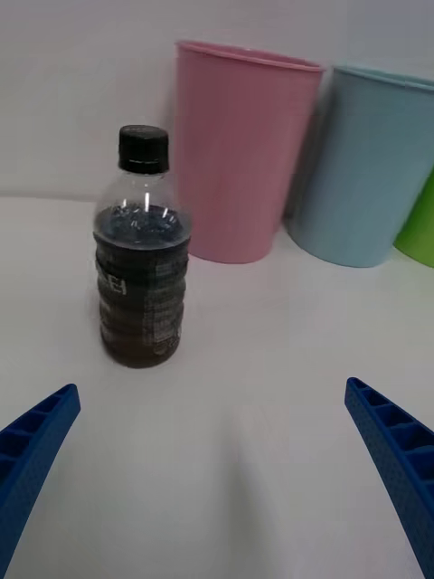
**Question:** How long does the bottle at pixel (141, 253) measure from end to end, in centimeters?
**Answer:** 18.4 cm

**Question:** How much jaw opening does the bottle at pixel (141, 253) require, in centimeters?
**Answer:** 6.3 cm

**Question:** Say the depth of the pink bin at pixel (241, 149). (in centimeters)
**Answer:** 36.9 cm

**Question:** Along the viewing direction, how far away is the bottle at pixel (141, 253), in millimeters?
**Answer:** 231 mm

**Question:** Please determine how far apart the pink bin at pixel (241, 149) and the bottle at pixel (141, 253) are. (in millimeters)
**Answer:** 200 mm

